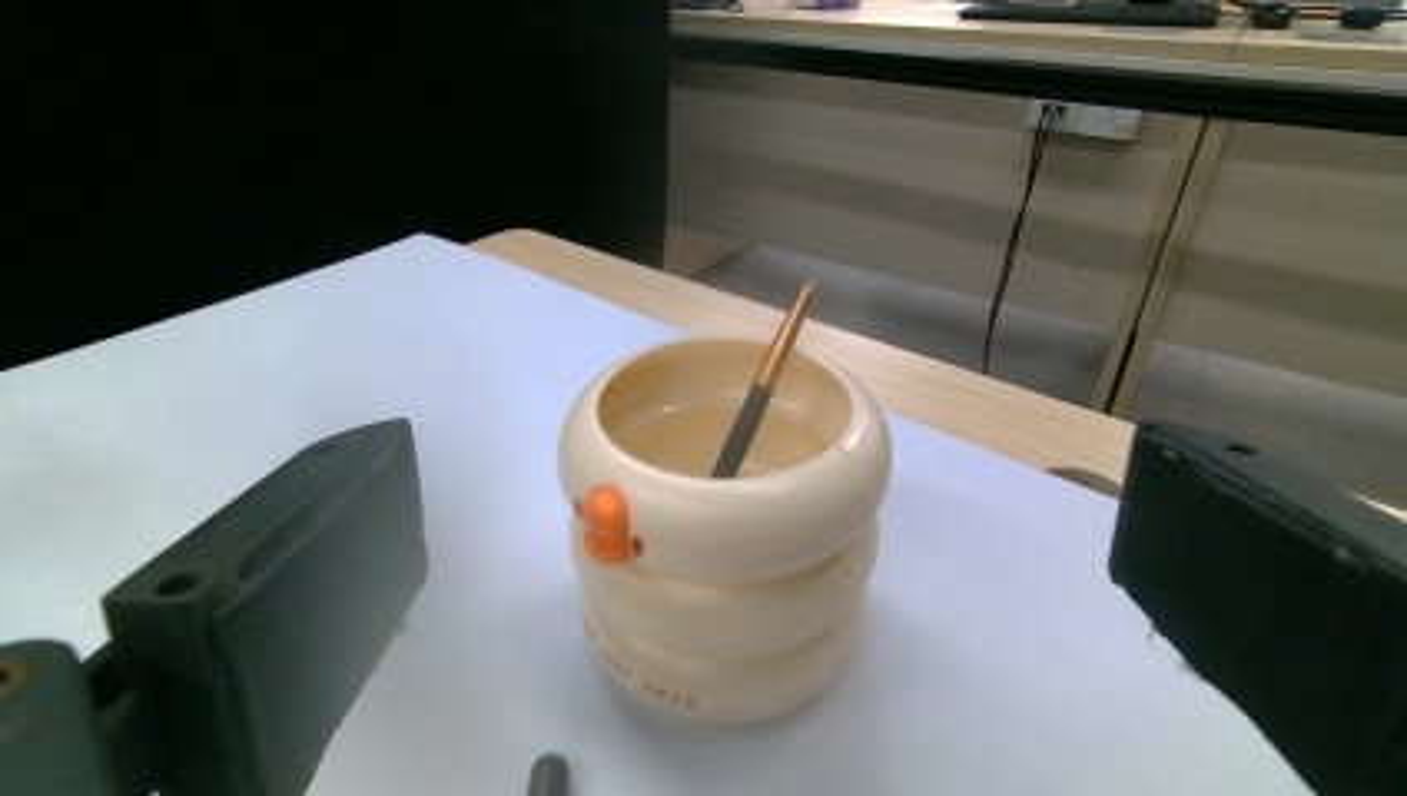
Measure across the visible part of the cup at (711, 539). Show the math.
Actual span ≈ 12.3 cm
Endpoints: (685, 713), (742, 340)
Apparent span = sqrt((742 - 685)^2 + (713 - 340)^2) = 377 px
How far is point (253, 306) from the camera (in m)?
0.508
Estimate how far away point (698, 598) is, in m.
0.203
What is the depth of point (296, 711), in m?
0.063
